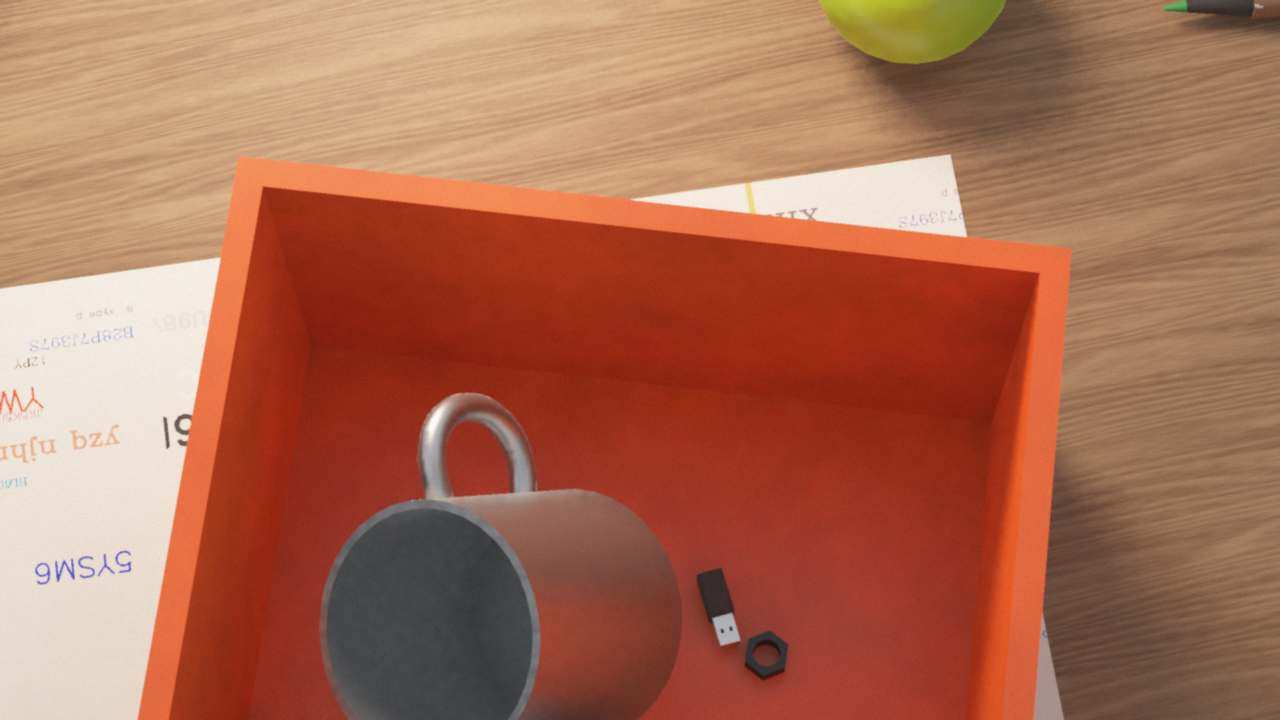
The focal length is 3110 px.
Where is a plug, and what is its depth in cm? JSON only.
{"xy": [719, 607], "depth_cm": 122.4}
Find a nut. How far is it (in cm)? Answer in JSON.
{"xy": [769, 641], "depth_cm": 122.4}
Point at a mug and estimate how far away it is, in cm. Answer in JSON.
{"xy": [465, 606], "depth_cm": 115.4}
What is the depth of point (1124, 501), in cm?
125.3
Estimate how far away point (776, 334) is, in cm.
119.5
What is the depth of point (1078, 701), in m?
1.226
